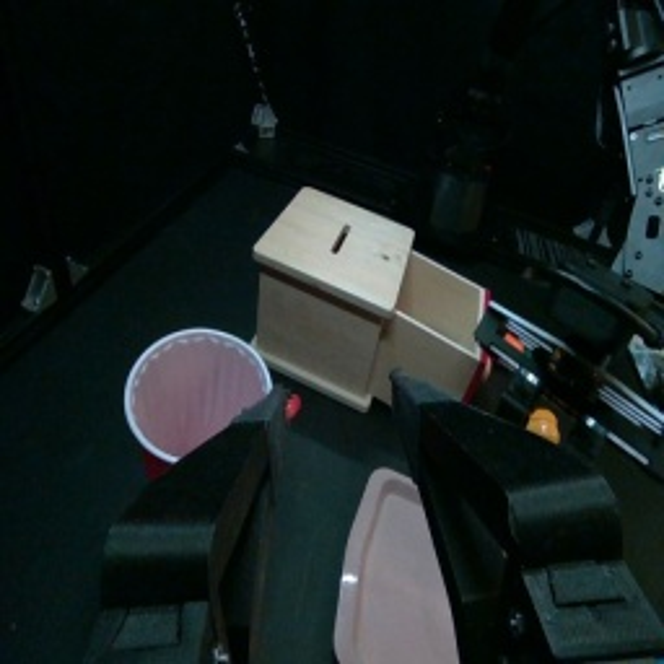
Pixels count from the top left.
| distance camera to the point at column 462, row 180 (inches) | 26.2 |
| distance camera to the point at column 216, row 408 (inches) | 12.9 |
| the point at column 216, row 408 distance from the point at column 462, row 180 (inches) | 20.2 |
